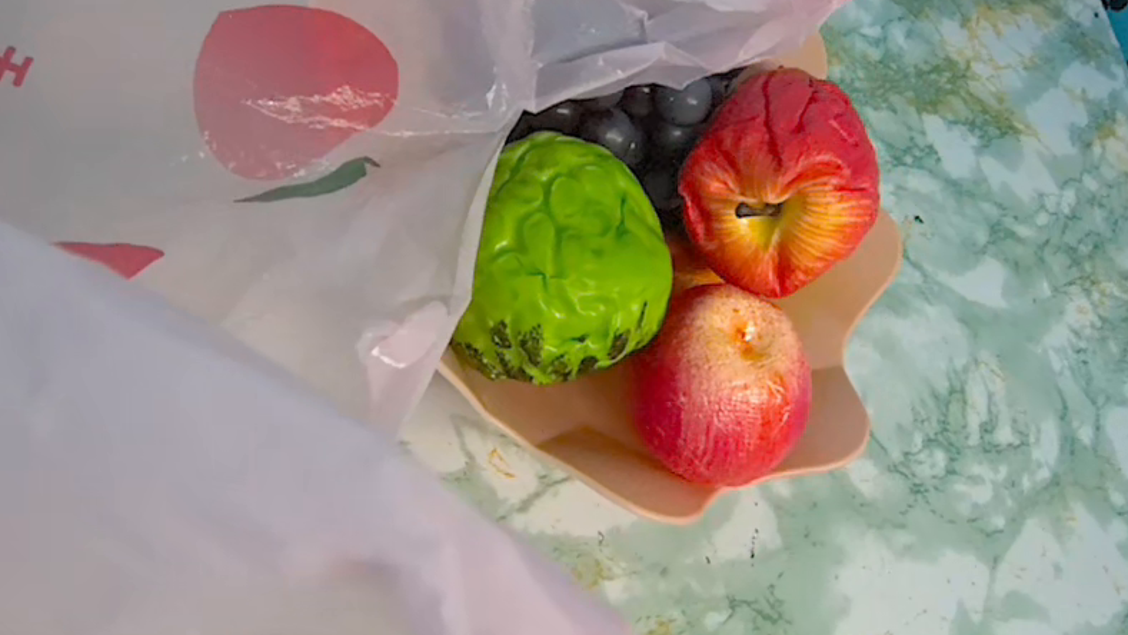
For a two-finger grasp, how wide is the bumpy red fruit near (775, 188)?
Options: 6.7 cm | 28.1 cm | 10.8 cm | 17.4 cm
6.7 cm

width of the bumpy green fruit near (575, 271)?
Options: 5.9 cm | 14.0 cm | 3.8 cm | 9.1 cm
5.9 cm

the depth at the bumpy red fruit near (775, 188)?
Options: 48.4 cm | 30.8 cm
30.8 cm

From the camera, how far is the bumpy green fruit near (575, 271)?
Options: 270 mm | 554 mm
270 mm

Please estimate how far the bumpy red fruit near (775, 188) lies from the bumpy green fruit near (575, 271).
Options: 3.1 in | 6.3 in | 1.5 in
3.1 in

